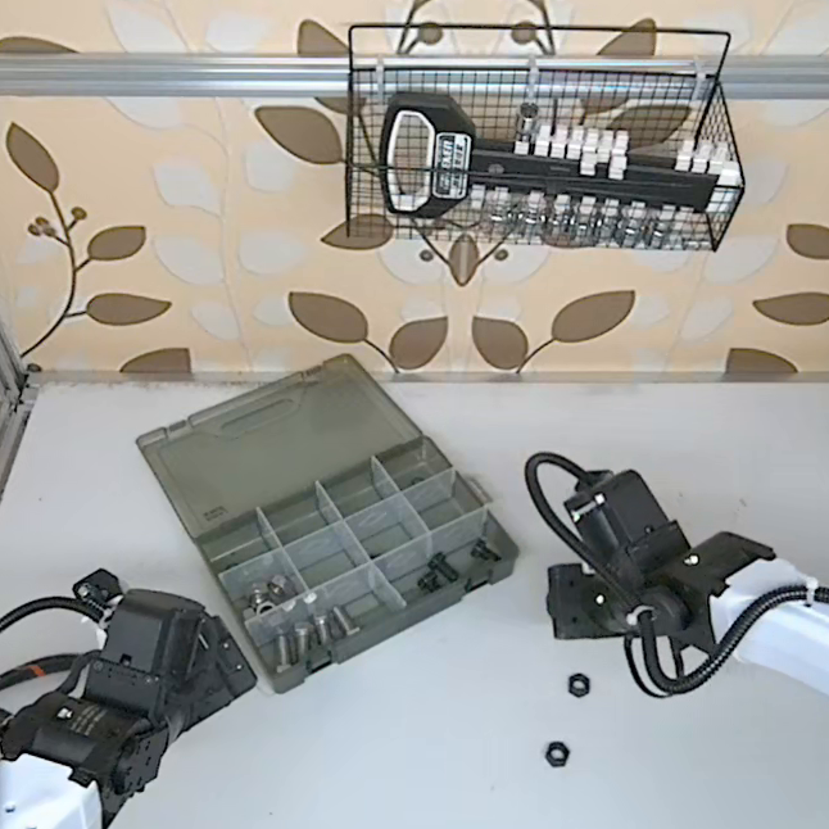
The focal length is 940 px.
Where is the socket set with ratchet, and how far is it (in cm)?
(543, 180), 85.2 cm
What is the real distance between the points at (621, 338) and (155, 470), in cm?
60.7
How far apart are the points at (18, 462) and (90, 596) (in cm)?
48.4
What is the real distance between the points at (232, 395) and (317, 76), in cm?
43.1
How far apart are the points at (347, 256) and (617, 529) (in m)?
0.54
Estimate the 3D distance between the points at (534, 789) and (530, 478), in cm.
33.8
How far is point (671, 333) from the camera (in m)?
1.21
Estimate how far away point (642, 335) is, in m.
1.21
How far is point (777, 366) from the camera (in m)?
1.25
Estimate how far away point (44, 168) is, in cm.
103.2
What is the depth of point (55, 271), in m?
1.14
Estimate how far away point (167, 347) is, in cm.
123.7
